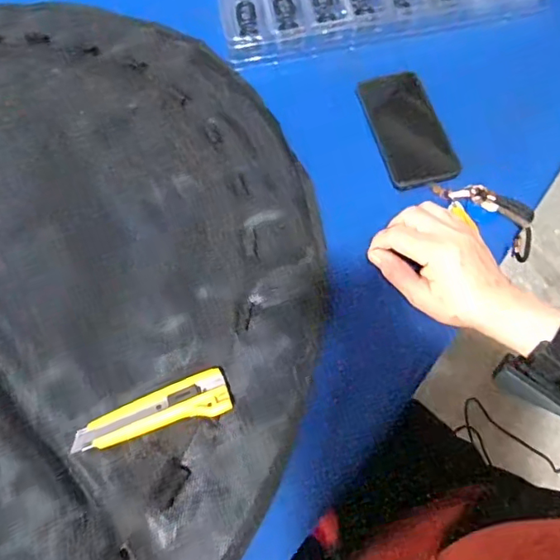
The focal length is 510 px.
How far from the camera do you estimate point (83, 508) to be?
1.480ft

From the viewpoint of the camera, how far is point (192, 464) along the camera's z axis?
46.2 cm

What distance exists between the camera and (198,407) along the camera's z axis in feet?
1.517

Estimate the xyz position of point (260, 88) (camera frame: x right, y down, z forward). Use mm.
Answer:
(-26, -260, 682)

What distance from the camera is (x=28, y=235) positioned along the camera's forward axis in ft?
1.939

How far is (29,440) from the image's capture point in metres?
0.474

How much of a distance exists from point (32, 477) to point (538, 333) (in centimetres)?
47.0

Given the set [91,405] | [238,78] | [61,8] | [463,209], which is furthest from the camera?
[61,8]

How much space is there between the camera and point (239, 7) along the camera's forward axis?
698mm

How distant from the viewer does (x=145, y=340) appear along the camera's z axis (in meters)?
0.521

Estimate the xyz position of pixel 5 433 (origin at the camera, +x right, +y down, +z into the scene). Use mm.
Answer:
(-257, 144, 479)

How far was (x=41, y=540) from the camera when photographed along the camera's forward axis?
44.4 centimetres

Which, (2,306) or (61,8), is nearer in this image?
(2,306)

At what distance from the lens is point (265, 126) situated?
61.7 centimetres

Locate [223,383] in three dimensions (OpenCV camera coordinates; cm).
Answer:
(-5.2, 9.6, 47.7)

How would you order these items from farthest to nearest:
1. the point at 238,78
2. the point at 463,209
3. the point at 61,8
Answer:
the point at 61,8, the point at 238,78, the point at 463,209

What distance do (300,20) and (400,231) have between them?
36.4 cm

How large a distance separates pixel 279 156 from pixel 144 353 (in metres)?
0.272

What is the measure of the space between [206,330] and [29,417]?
0.605 ft

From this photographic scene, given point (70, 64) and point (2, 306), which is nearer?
point (2, 306)

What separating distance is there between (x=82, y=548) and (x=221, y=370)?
186 mm

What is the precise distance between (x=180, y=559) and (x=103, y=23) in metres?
0.686

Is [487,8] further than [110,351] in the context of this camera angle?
Yes
